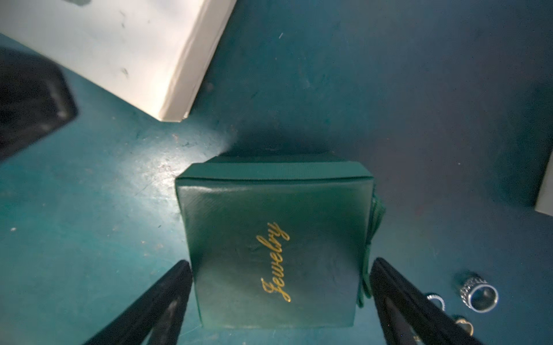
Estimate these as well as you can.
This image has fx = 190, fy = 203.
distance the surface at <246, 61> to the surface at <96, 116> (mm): 106
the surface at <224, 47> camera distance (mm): 123
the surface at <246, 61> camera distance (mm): 125
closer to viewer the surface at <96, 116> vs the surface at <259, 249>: surface at <259, 249>
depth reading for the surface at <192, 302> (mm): 149
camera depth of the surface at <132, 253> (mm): 143
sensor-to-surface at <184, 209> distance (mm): 80
